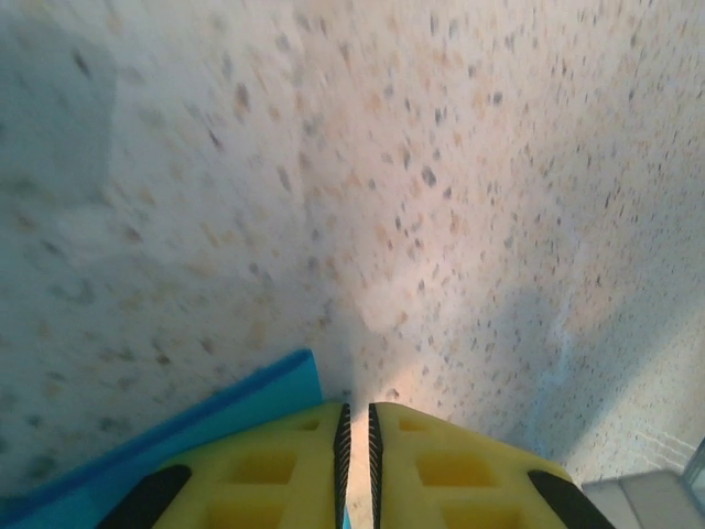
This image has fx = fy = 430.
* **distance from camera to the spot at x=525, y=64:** 11 cm
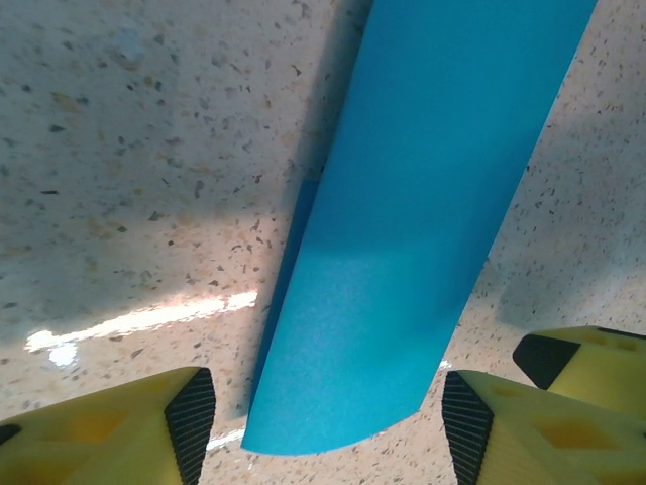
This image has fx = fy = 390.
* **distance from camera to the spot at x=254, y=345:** 13 cm
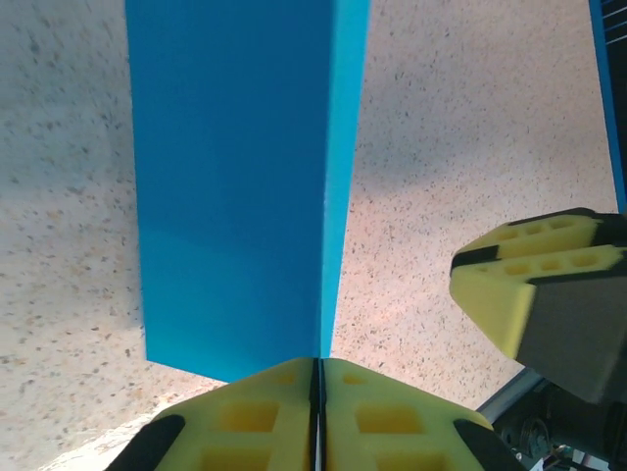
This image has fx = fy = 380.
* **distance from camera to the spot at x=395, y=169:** 32 cm
